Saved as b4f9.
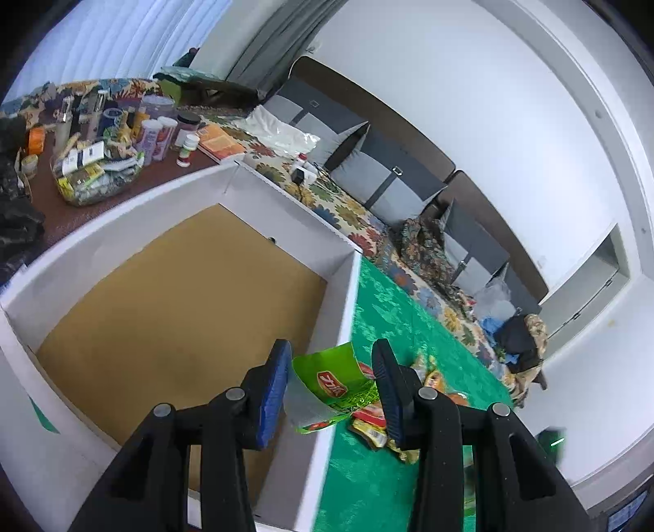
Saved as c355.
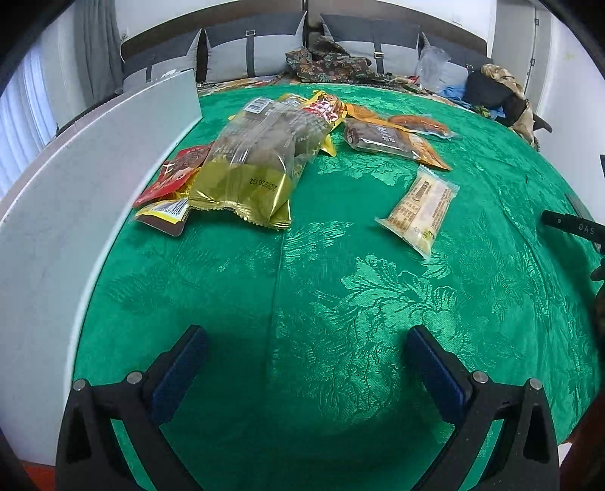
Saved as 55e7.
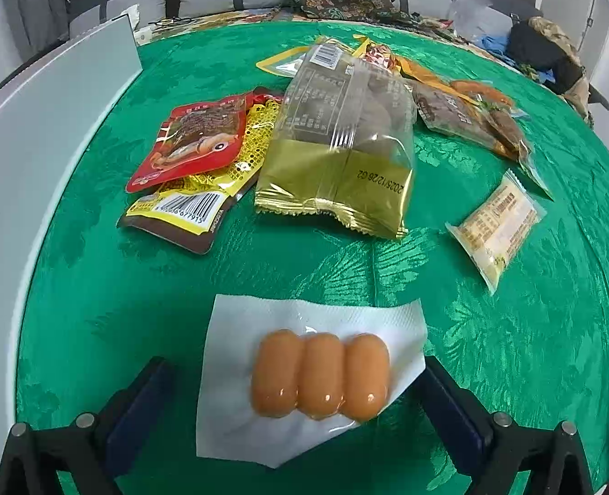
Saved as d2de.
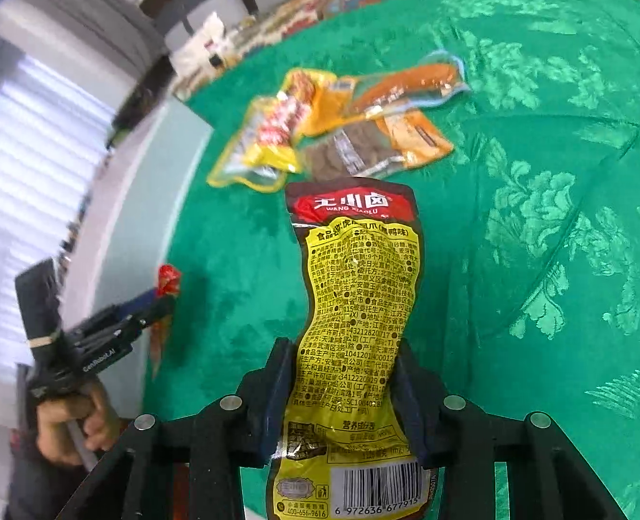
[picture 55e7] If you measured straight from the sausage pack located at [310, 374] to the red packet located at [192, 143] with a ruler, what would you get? Estimated: 15 cm.
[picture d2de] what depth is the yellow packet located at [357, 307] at Roughly 11 cm from the viewpoint.
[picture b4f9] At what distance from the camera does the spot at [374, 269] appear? 72 cm or so.
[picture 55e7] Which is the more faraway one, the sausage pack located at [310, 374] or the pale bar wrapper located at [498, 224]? The more distant is the pale bar wrapper.
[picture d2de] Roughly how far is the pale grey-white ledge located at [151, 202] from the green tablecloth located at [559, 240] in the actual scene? Roughly 46 cm.
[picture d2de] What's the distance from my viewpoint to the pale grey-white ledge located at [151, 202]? It's about 37 cm away.
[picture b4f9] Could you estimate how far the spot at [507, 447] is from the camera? Roughly 5 cm.
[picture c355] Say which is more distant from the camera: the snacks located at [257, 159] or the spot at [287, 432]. The more distant is the snacks located at [257, 159].
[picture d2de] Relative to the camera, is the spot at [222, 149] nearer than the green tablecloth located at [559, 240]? no
